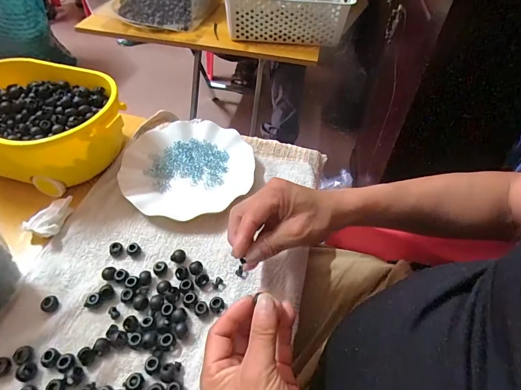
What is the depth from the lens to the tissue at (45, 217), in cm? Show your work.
Edge pixels: (24, 230), (72, 197)
Physical span parallel to the image plane ≈ 7.2 cm
Span in the image = sqrt((72 - 24)^2 + (230 - 197)^2) = 58 px
Focal length ≈ 340 px
Distance from the camera = focal length * physical span / span in the image = 340 * 7.2 / 58 = 42.2 cm
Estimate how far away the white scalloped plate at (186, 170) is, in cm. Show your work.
Edge pixels: (117, 172), (254, 172)
Physical span parallel to the image plane ≈ 20.1 cm
Span in the image = 254 - 117 = 137 px
Distance from the camera = focal length * physical span / span in the image = 340 * 20.1 / 137 = 49.9 cm
